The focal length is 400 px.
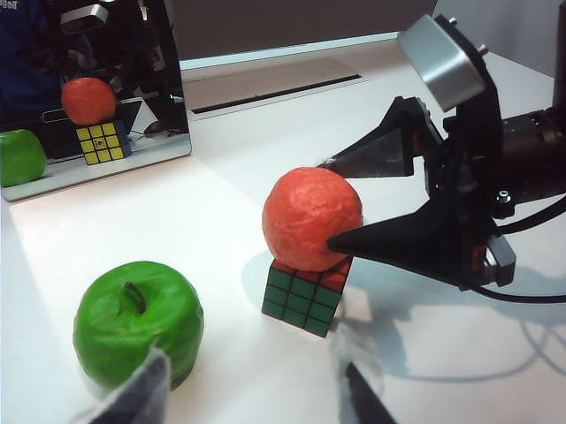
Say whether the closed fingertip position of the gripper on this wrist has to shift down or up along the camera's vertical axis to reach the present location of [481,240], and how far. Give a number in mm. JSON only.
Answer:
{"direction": "up", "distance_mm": 23}

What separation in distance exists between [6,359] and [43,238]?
0.381 ft

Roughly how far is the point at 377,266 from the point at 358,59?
0.600 metres

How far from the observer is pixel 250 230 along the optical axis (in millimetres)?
409

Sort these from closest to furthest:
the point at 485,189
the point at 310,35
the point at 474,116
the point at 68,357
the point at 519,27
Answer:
the point at 474,116
the point at 485,189
the point at 68,357
the point at 310,35
the point at 519,27

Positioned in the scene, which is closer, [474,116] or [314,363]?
[474,116]

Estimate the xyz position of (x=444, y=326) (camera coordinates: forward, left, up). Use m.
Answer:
(0.357, -0.136, -0.101)

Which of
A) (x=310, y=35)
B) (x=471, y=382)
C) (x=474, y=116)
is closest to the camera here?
(x=474, y=116)

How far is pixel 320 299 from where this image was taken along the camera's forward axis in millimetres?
302

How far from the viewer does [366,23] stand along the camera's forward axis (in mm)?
910

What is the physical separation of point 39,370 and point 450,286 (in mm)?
351

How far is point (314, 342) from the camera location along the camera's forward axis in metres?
0.323

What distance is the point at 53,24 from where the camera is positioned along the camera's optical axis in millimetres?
356

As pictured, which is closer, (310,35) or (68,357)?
(68,357)

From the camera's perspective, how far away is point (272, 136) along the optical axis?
22.01 inches

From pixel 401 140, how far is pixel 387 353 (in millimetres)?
170

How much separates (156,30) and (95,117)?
0.110 meters

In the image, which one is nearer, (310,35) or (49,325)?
(49,325)

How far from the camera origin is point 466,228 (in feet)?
0.704

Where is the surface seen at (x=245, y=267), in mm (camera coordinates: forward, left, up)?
(371, 42, -50)

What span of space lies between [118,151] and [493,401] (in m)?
0.420

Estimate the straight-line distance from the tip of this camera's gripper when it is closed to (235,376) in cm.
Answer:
21.5

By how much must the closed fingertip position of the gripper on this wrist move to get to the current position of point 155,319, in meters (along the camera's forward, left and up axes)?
(0.147, 0.072, -0.026)

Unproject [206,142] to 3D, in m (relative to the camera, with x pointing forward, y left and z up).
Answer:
(0.520, 0.109, 0.091)

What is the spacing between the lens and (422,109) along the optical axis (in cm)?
29.7

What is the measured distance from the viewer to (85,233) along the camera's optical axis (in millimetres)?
371

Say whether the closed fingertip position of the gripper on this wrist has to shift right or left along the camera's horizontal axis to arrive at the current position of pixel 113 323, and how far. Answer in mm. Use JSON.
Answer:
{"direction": "left", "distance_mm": 93}
